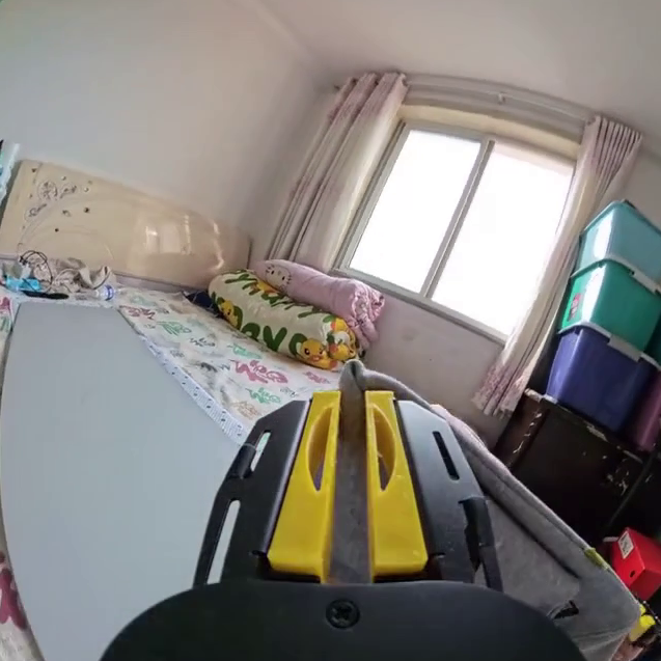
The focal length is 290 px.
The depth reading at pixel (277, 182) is 4.18 meters.
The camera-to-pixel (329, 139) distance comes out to 3.72 meters.
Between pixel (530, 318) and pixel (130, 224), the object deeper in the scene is pixel (130, 224).
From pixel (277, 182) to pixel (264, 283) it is 2.03 meters.
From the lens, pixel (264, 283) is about 3.16 meters away.
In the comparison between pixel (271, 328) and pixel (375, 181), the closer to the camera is pixel (271, 328).
